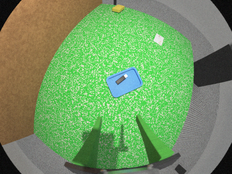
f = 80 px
Is the gap between the camera and the card at (158, 39) smaller than 7 inches? (yes/no)
no

Is the gap between the camera and the USB stick at (121, 79) smaller than 8 inches? (yes/no)
no

Is the gap between the camera and the sponge at (118, 8) smaller than 9.7 inches? (yes/no)
no

Is the gap between the camera and the point at (136, 54) smaller than 24 inches? (yes/no)
yes

Is the gap between the camera and the point at (175, 144) smaller than 20 inches? (yes/no)
no

Is the gap between the camera and the point at (80, 147) smaller than 7.8 inches? (yes/no)
no

The card at (158, 39) from the USB stick at (121, 79), distance?
13.2 inches

